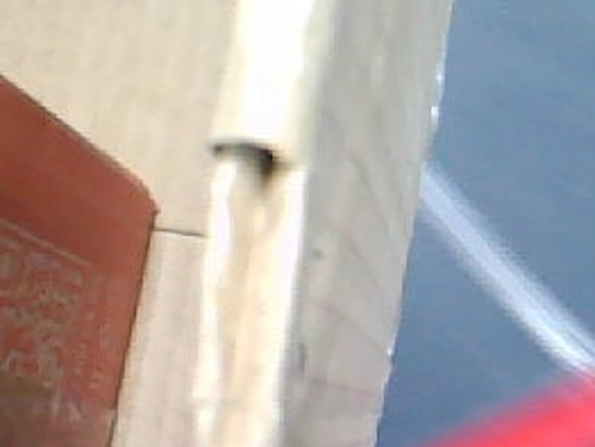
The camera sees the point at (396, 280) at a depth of twenty-one centimetres.
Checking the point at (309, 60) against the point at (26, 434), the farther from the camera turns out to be the point at (26, 434).
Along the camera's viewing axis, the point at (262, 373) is ten centimetres out.
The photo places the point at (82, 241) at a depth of twenty-four centimetres.
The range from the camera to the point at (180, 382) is twenty-eight centimetres.
